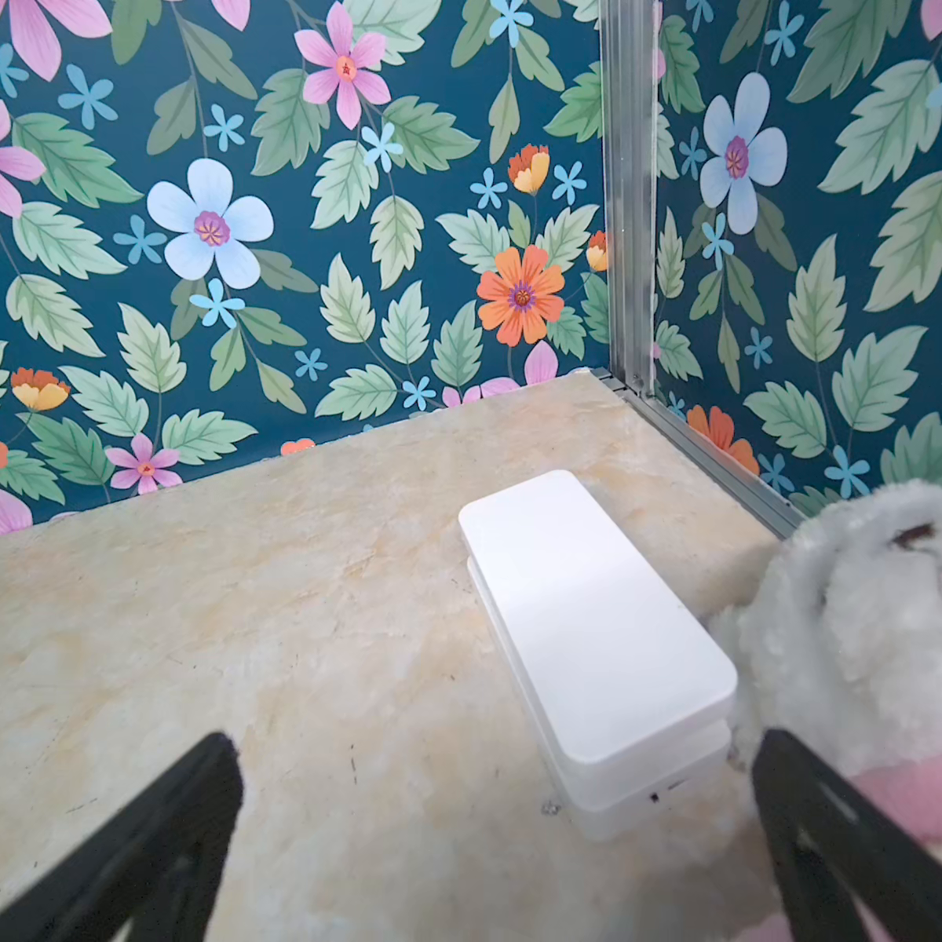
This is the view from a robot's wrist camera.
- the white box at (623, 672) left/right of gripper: Right
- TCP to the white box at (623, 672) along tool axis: 7.8 centimeters
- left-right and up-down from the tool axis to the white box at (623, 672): Right by 5.0 centimeters, then down by 6.3 centimeters
